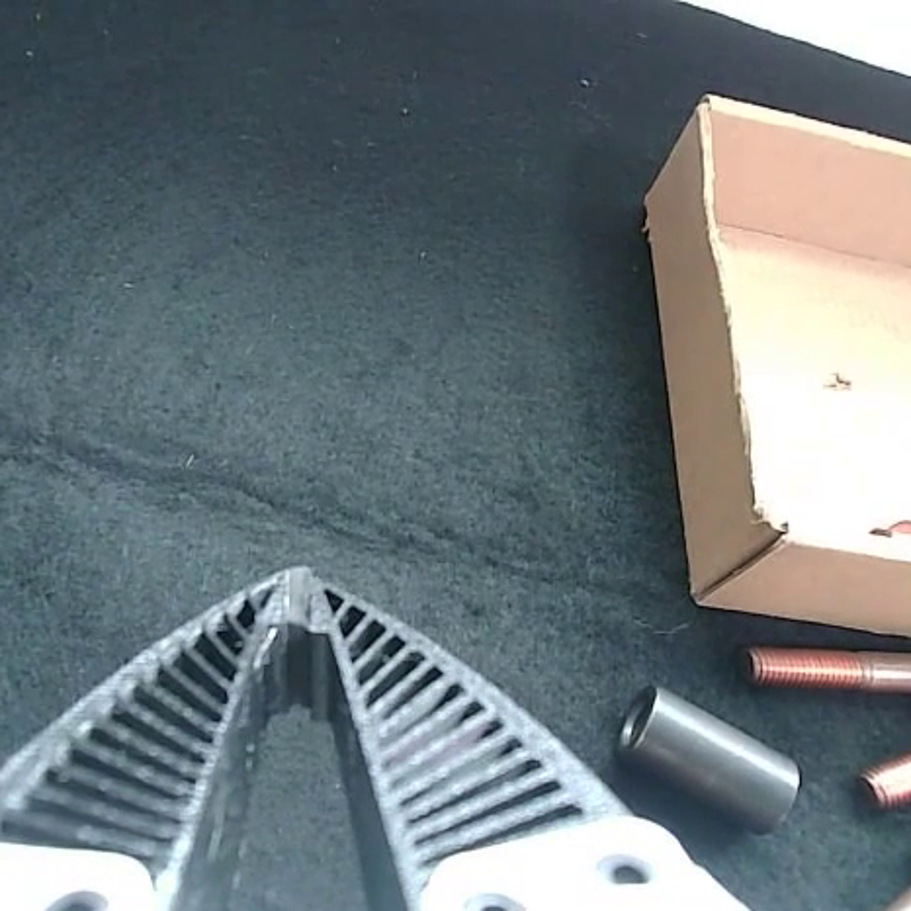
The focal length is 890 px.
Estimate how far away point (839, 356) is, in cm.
26.0
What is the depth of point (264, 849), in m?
0.156
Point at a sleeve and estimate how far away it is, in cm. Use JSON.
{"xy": [710, 753], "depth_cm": 16.6}
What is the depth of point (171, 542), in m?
0.180
